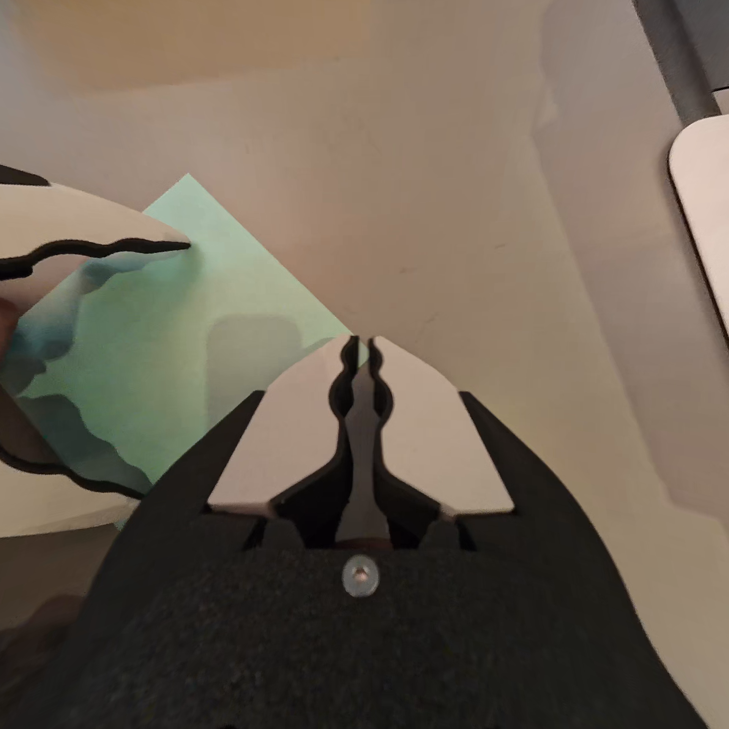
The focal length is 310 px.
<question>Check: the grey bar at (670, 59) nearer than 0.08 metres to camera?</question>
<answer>No</answer>
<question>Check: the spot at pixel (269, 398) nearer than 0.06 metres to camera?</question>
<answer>No</answer>
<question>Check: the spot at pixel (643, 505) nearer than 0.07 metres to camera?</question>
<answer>No</answer>
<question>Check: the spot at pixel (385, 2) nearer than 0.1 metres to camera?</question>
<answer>No</answer>
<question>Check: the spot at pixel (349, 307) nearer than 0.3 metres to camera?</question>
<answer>Yes</answer>
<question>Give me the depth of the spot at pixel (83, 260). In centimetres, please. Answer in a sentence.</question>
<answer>In camera coordinates, the spot at pixel (83, 260) has a depth of 17.4 centimetres.</answer>
